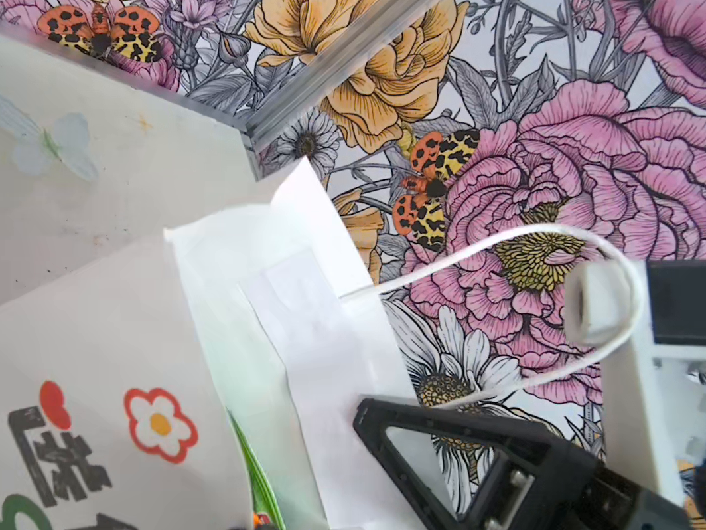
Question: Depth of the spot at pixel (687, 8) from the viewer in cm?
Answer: 55.8 cm.

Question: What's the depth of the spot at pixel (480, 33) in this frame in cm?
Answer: 65.1 cm.

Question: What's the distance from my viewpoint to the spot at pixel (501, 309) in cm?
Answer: 62.5 cm.

